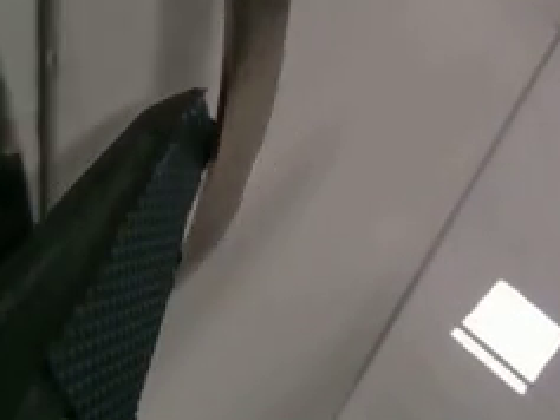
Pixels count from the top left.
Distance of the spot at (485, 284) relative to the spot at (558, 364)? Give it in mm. 157 mm
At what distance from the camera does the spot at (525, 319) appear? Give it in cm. 111.5 cm
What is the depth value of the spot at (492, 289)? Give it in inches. 44.9 in
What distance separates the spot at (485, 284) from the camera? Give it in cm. 114.1 cm
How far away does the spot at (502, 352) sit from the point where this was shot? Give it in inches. 42.4 in
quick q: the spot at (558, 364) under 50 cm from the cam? No
